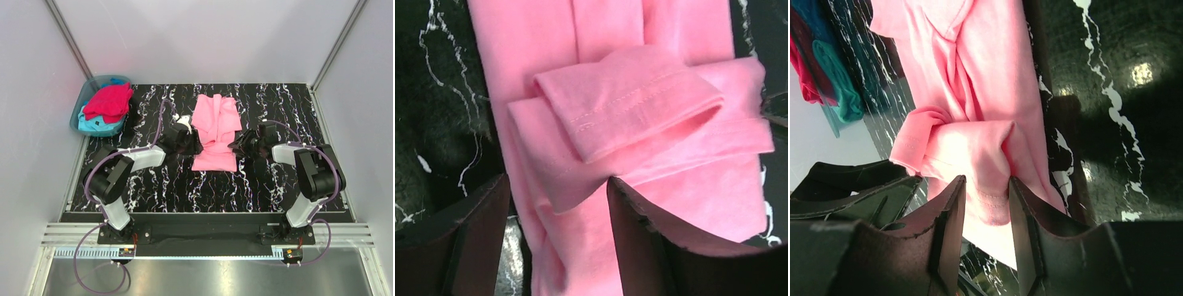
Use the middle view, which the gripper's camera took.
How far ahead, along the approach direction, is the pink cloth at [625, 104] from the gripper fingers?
Something like 0.028 meters.
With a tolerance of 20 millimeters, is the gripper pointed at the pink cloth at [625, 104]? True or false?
false
